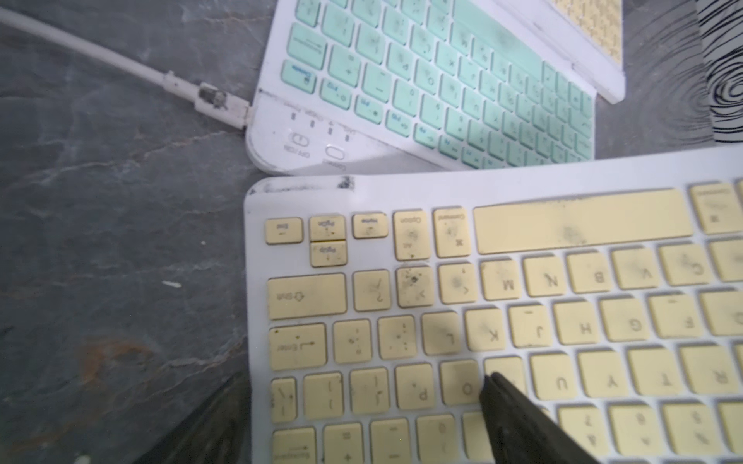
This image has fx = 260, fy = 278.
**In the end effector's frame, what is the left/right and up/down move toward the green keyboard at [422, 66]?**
2.8 cm right; 10.1 cm up.

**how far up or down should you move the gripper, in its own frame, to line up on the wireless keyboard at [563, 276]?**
3.2 cm up.

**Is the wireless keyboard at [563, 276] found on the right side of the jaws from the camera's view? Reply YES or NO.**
YES.

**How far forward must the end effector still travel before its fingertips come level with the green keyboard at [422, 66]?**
9.9 cm.

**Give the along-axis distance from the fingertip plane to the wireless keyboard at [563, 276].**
1.7 cm.

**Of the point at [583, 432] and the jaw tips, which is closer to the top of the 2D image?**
The jaw tips.

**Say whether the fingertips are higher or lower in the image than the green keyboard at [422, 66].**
Lower.

